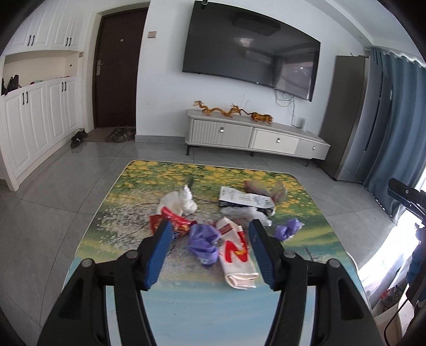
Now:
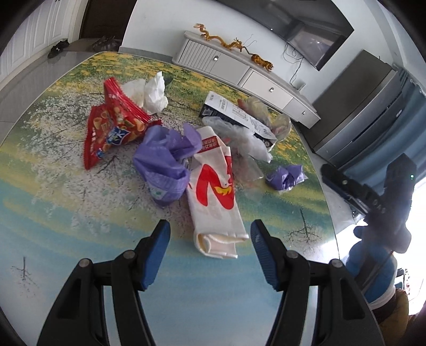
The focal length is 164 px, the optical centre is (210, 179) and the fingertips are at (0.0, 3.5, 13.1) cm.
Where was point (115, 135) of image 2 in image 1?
[174, 235]
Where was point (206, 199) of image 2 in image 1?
[230, 259]
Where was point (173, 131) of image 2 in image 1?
[205, 225]
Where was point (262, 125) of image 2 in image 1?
[264, 197]
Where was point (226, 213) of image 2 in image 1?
[243, 264]
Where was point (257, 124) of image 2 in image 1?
[259, 198]
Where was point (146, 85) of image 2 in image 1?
[179, 197]
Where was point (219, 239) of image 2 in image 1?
[240, 277]
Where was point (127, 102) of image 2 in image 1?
[176, 217]
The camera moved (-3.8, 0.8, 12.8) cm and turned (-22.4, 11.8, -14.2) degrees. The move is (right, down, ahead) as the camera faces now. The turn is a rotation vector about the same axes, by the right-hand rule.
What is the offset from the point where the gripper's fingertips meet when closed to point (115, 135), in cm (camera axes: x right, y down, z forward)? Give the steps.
Same point in image 1: (174, 235)
Lens distortion: too large to triangulate
Estimated depth ≈ 12.7 cm
Right of the camera ≈ -8.7 cm
Down from the camera ≈ -4.0 cm
Offset = (right, down, depth) − fingertips = (-8.7, -4.0, 12.7) − (0.0, 3.5, 13.1) = (-8.7, -7.5, -0.4) cm
Between the fingers? no
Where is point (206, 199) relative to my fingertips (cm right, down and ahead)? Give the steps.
Same point in image 1: (230, 259)
Lens distortion: small
Without the rotation = (230, 259) rotated by (22.4, -11.8, 14.2) degrees = (185, 188)
Shift in x = 185 − 206 = -21 px
Pixels from centre = 185 − 210 = -25 px
Depth = (focal length × move right − pixels from centre × move ahead) ÷ shift = (164 × (-3.8) − (-25) × 12.8) ÷ (-21) = (-623.2 − (-320)) ÷ (-21) = -303.2 ÷ (-21) = 14.4 cm
Right of the camera = (x − centre x) × depth ÷ focal length = (206 − 210) × 14.4 ÷ 164 = -0.4 cm
Down from the camera = (y − centre y) × depth ÷ focal length = (199 − 179) × 14.4 ÷ 164 = 1.8 cm
Offset = (right, down, depth) − fingertips = (-0.4, 1.8, 14.4) − (0.0, 3.5, 13.1) = (-0.4, -1.7, 1.3) cm
Between the fingers? no
